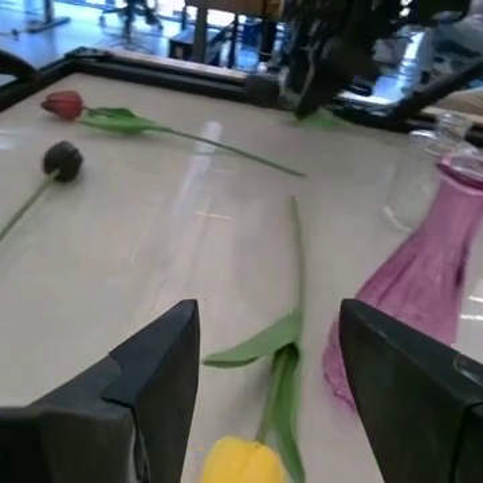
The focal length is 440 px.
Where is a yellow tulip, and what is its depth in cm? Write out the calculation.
Location: (246, 460)
Edges: (205, 459), (279, 459)
Size in pixels = 279 − 205 = 74 px
True size ≈ 3.3 cm
Distance = focal length × true size ÷ size in pixels = 440 × 3.3 ÷ 74 = 19.6 cm
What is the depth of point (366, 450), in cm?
23.5
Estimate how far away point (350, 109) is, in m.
0.66
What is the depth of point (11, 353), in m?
0.26
